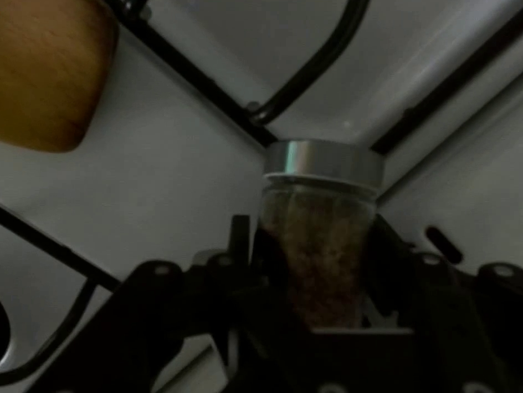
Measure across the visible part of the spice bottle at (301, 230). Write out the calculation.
Physical span ~ 3.8 cm
Edges: (258, 224), (365, 241)
Span in pixels = sqrt((365 - 258)**2 + (241 - 224)**2) = 108 px
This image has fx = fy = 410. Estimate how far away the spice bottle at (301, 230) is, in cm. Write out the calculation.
Distance from the camera = focal length * physical span / span in pixels = 410 * 3.8 / 108 = 14.4 cm
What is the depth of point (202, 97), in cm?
17.0
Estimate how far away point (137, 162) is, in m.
0.178
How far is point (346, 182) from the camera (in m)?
0.137
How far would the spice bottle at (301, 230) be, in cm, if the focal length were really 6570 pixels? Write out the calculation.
Distance from the camera = focal length * physical span / span in pixels = 6570 * 3.8 / 108 = 231.2 cm
